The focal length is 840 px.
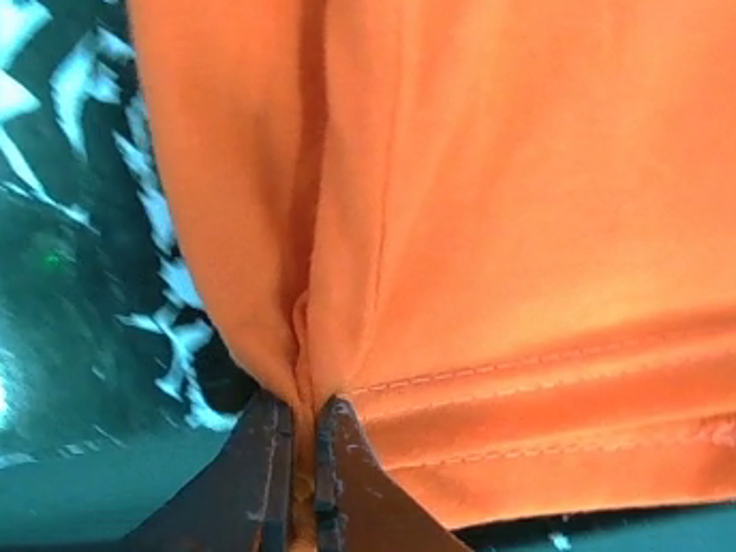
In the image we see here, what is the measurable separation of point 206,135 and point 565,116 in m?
0.06

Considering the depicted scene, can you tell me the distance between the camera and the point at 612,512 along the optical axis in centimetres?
19.2

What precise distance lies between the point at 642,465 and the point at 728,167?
0.06 metres

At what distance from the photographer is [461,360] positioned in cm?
15.2

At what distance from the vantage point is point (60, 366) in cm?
14.8

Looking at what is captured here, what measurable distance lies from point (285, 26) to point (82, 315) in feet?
0.20

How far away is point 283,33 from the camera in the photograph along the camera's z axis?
0.13 m

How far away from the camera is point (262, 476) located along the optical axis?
102 mm

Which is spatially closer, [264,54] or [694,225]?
[264,54]

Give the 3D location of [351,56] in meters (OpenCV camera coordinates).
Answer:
(-0.003, -0.034, 0.131)

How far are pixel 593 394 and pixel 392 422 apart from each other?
0.129ft

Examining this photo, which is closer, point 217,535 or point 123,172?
point 217,535

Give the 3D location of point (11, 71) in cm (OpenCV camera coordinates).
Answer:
(-5.7, -3.2, 13.0)

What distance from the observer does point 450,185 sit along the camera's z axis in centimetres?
14.3

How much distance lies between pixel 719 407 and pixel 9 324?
0.13 m

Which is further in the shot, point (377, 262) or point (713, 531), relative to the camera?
point (713, 531)

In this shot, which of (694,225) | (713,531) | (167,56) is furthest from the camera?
(713,531)

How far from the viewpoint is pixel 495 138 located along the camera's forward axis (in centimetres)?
14.2

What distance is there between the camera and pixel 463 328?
14.8cm

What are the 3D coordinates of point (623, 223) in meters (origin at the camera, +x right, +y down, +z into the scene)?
(0.045, -0.009, 0.151)

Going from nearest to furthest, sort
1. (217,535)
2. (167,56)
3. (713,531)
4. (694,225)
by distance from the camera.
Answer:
(217,535)
(167,56)
(694,225)
(713,531)

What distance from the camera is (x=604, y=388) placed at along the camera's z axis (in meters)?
0.16
